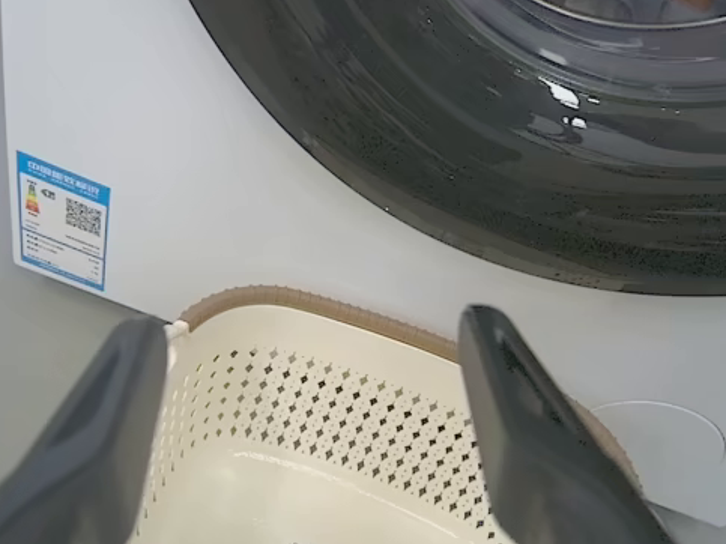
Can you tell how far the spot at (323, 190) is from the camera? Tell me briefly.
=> 419 mm.
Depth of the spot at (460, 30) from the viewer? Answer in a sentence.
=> I'd estimate 333 mm.
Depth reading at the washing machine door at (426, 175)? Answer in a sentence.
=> I'd say 357 mm.
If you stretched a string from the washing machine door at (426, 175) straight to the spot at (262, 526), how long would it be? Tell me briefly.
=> Best guess: 267 mm.
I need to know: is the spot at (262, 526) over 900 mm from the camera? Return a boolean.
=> False
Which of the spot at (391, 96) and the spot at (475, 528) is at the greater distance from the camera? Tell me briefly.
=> Probably the spot at (475, 528).
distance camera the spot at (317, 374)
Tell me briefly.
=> Looks like 484 mm.
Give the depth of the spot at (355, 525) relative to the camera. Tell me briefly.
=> About 511 mm.
